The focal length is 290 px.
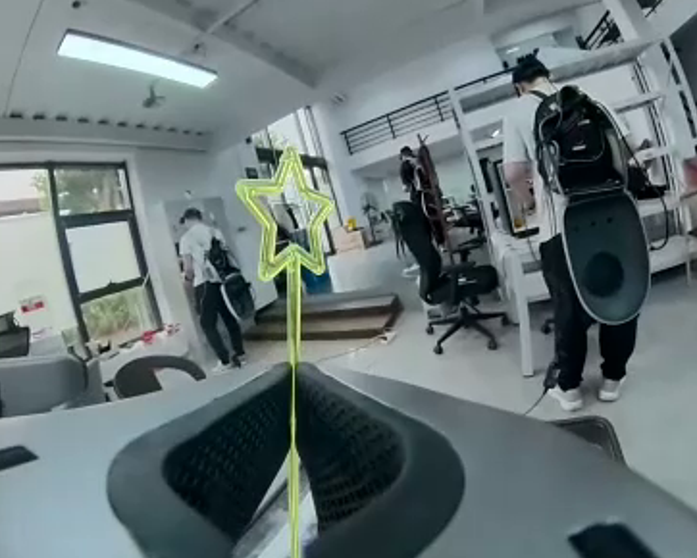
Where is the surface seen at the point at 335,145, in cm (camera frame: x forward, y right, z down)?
(606.0, -22.2, -299.1)

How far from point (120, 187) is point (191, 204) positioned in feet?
3.22

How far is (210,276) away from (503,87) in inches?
113.67

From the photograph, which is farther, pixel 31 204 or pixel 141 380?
pixel 31 204

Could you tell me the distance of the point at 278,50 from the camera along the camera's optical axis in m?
2.08

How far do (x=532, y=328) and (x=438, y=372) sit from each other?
2.587 ft

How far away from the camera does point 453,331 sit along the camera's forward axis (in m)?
2.17

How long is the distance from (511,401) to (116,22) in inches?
128.09

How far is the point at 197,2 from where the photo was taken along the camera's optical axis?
47.03 inches

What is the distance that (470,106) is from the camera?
211.5 centimetres

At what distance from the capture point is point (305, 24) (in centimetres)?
181.6

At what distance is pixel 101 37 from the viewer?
87.3 cm

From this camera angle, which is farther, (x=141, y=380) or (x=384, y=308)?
(x=384, y=308)

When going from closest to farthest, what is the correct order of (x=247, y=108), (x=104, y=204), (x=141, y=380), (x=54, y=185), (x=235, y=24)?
(x=141, y=380) → (x=235, y=24) → (x=54, y=185) → (x=104, y=204) → (x=247, y=108)

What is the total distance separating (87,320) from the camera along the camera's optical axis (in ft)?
7.47

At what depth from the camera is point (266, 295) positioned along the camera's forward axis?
376.8 cm

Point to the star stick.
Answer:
(291, 316)

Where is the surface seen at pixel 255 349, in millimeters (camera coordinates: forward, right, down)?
(2984, -968, 768)
